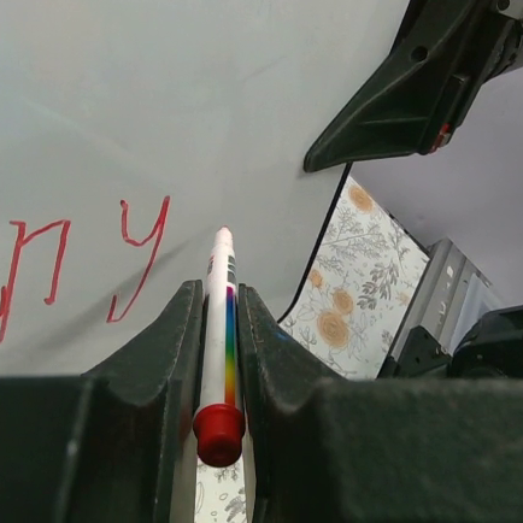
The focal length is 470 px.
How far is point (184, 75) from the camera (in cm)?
17.3
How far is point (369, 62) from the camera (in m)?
0.247
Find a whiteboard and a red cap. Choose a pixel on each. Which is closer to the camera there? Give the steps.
Whiteboard: pixel (70, 107), depth ≈ 15.1 cm
Red cap: pixel (219, 425), depth ≈ 9.1 cm
Comparison: 9.1 < 15.1
Closer to the camera: red cap
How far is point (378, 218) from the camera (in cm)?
61.9
